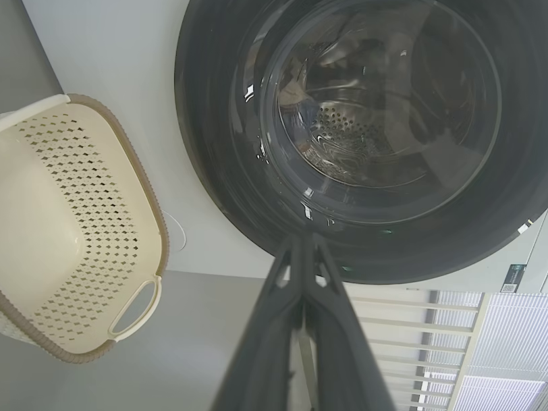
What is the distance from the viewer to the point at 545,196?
353mm

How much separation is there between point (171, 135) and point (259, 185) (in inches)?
5.64

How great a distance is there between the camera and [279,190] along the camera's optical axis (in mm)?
506

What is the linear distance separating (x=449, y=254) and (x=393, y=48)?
0.949 ft

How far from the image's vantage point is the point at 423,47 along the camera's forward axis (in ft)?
1.224

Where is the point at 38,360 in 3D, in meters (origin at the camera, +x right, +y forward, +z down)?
(-0.347, 0.512, 0.229)

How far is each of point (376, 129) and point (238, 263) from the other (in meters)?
0.340

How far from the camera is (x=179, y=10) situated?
39.6 centimetres

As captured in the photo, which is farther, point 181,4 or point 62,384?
point 62,384

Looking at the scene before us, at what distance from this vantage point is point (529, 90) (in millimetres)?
317

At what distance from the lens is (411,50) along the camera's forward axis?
1.257ft

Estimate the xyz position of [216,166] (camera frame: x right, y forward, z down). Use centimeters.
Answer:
(-7.6, 46.1, -5.3)

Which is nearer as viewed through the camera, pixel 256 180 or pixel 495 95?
pixel 495 95

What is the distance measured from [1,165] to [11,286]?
163 millimetres

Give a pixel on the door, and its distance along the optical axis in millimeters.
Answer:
(218, 117), 430 millimeters

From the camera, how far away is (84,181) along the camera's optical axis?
49.7 centimetres

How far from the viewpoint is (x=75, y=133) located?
1.445 ft
